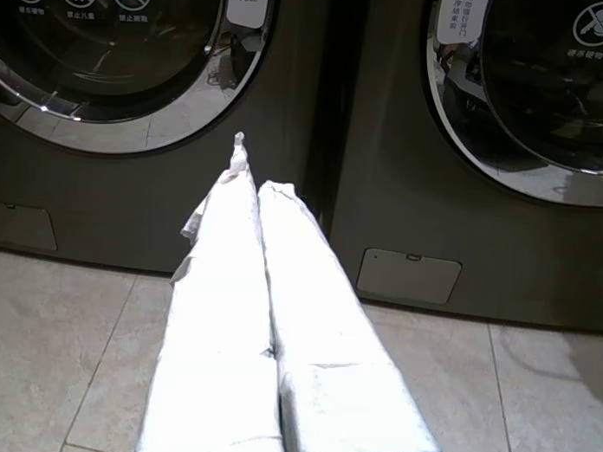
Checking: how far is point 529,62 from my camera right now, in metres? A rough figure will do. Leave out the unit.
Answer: 0.78
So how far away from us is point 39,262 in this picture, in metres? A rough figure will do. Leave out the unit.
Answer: 1.09
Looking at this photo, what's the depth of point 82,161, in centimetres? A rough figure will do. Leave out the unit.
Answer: 92
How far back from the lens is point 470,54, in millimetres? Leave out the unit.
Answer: 770
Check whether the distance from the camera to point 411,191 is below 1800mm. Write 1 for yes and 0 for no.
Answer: 1
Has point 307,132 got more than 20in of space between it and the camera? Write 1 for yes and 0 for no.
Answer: 1
